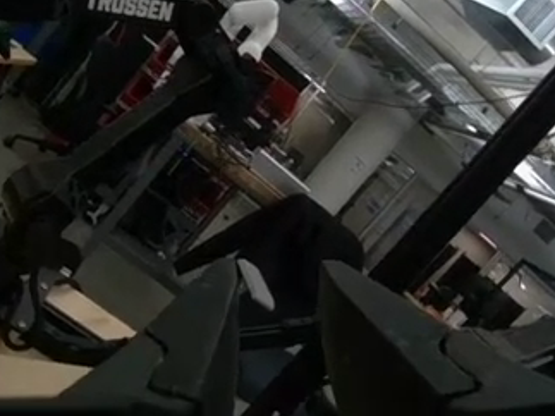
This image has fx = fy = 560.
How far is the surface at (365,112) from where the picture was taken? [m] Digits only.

5.03

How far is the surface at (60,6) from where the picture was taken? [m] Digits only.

0.47

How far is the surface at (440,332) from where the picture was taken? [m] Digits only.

0.08

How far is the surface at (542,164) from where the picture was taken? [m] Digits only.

5.02

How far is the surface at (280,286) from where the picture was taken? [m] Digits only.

2.37

